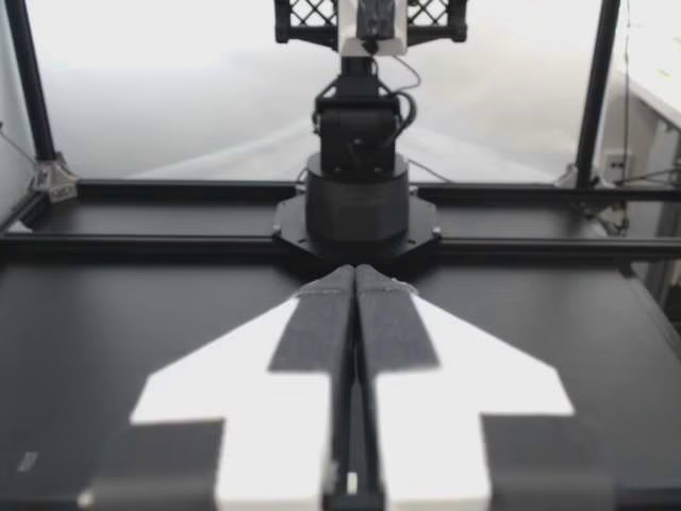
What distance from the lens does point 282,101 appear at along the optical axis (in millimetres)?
904

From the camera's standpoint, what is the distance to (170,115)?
90.6cm

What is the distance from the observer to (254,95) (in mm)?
898

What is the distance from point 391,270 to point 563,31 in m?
0.417

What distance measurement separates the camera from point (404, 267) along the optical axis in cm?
72.0

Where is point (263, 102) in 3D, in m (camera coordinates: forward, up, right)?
(0.903, 0.199, -0.131)

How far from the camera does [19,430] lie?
1.658 feet

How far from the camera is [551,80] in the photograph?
2.962ft

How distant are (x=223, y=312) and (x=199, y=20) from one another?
0.406 metres

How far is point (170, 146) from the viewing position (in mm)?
927

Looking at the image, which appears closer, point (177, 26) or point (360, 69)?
point (360, 69)

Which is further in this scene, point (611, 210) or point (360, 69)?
point (611, 210)

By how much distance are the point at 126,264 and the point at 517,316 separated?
40.7 cm

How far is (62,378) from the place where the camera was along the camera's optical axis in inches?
21.91

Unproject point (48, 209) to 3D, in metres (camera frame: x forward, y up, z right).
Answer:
(0.838, 0.053, -0.387)

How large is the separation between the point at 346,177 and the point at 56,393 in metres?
0.314

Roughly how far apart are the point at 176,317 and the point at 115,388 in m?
0.103

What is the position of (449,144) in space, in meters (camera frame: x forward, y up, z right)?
(0.936, 0.148, 0.121)

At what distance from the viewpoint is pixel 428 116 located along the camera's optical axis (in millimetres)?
917

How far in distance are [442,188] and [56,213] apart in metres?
0.476
